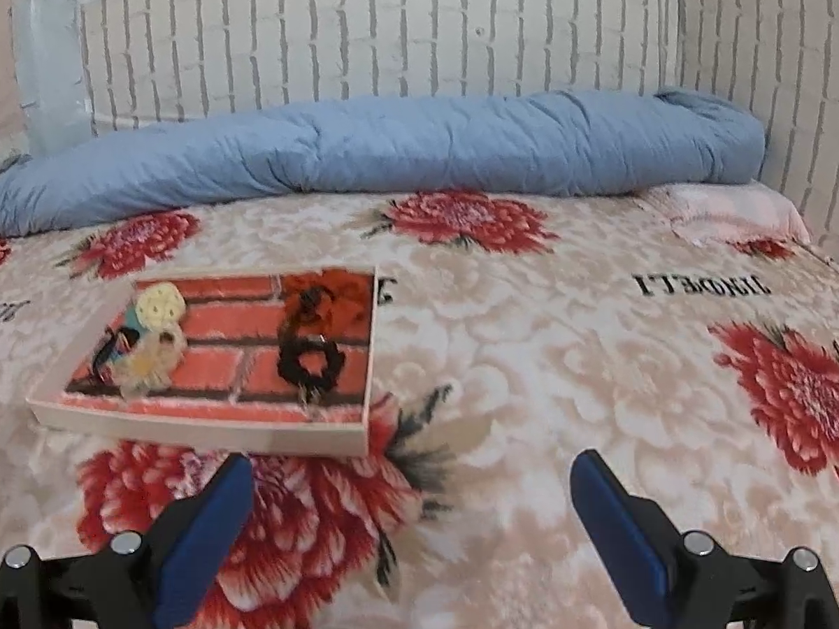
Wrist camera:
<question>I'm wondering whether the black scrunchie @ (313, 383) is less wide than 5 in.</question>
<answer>Yep.</answer>
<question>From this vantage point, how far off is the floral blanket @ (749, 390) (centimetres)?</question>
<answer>About 34.3 cm.</answer>
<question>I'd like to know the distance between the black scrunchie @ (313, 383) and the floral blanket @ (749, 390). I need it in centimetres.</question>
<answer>About 43.4 cm.</answer>
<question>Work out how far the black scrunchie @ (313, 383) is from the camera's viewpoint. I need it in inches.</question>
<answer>About 13.9 in.</answer>
